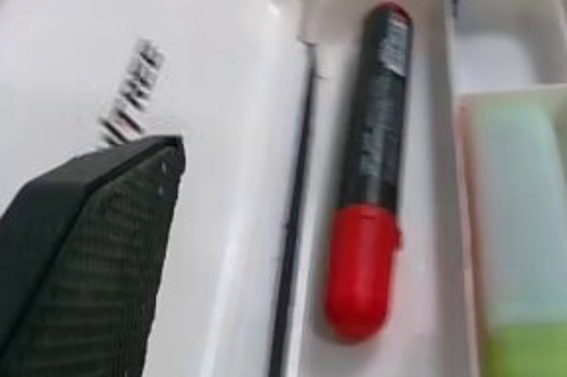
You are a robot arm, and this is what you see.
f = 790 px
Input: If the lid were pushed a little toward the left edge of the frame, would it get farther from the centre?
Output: yes
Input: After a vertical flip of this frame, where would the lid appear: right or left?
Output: left
